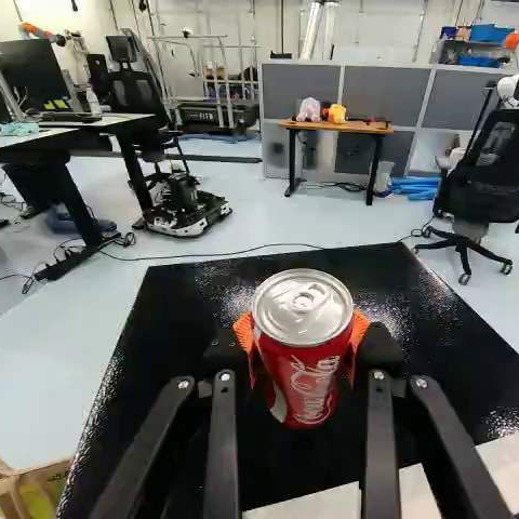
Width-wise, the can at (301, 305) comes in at 4.7 cm.
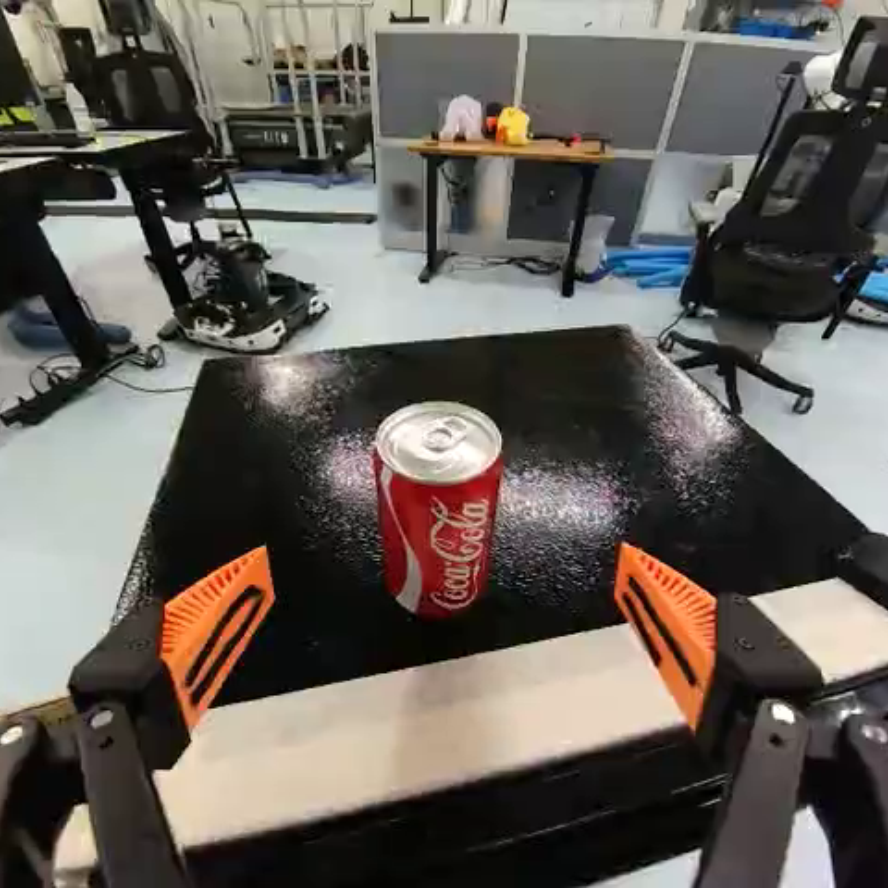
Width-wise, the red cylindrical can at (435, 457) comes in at 5.1 cm.
